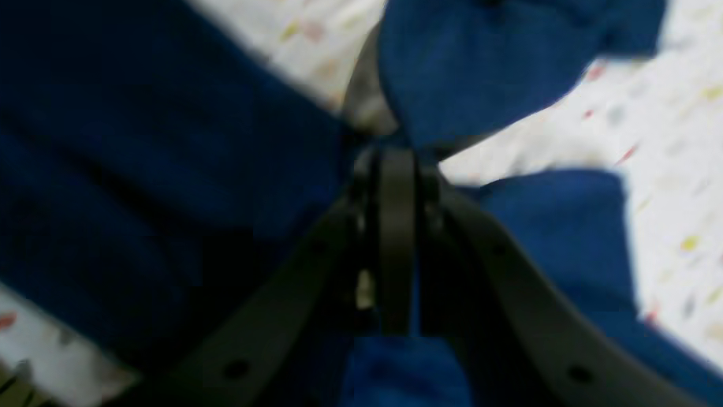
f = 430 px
Judging from the image, how far is the surface at (101,43) from the surface at (576,115)?
[A] 241 mm
[B] 86 mm
[C] 144 mm
Answer:
A
how far the surface at (383,350) from the surface at (393,285)
[A] 212 mm
[B] 134 mm
Answer:
B
Please report the distance between the lens and the surface at (702,173).
[A] 219 mm
[B] 112 mm
[C] 429 mm
Answer:
A
Which is nearer to the camera, would you say: the surface at (337,98) or the surface at (393,285)?
[A] the surface at (393,285)
[B] the surface at (337,98)
Answer:
A
